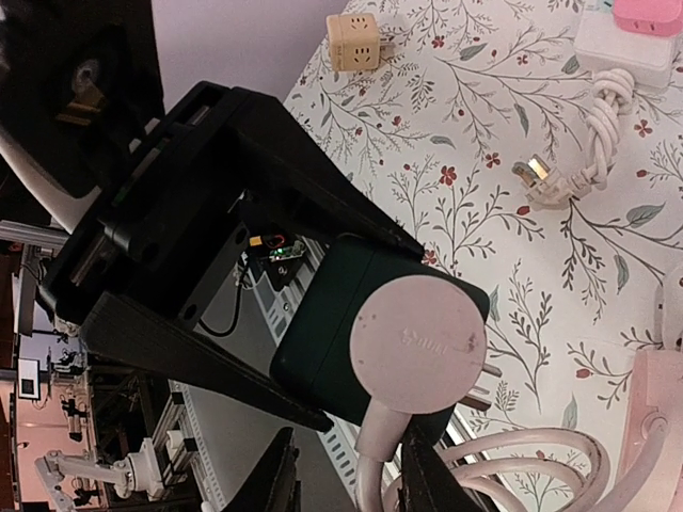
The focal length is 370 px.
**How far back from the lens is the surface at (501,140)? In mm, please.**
284mm

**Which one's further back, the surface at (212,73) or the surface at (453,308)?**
the surface at (212,73)

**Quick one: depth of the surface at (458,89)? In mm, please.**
321mm

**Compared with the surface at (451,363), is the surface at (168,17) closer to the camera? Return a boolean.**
false

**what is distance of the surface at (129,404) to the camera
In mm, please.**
2927mm

